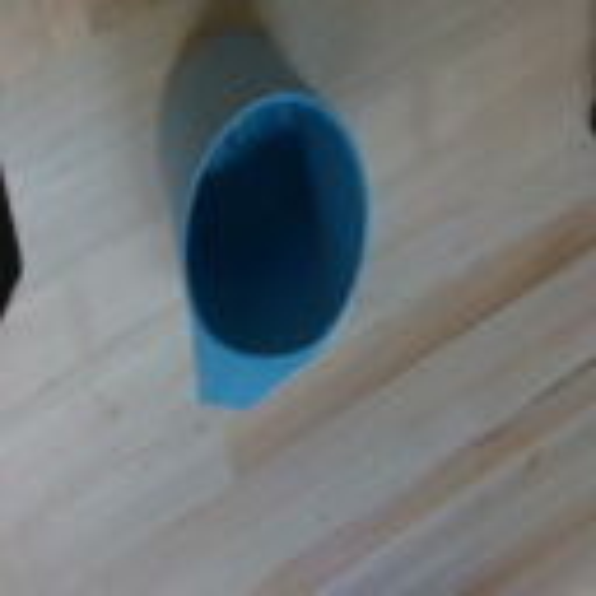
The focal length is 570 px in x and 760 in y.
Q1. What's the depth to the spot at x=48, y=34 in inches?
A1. 10.4 inches.

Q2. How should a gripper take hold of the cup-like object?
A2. It should grasp the rim or wall gently, with one finger inside the opening and one outside.

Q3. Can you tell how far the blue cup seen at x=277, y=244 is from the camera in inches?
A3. 11.9 inches.

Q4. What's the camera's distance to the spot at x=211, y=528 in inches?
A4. 14.8 inches.

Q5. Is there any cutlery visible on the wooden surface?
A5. No, there is none.

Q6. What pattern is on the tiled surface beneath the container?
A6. The surface is not tiled; it appears to be made of light wooden strips with visible grain.

